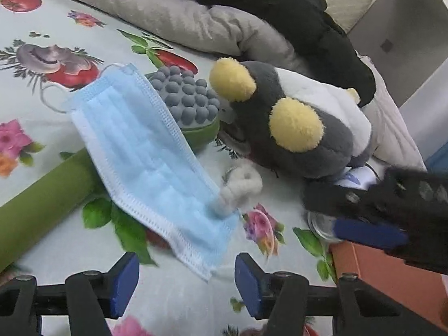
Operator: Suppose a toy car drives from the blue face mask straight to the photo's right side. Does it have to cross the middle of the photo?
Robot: yes
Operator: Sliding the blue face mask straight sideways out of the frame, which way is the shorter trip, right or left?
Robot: left
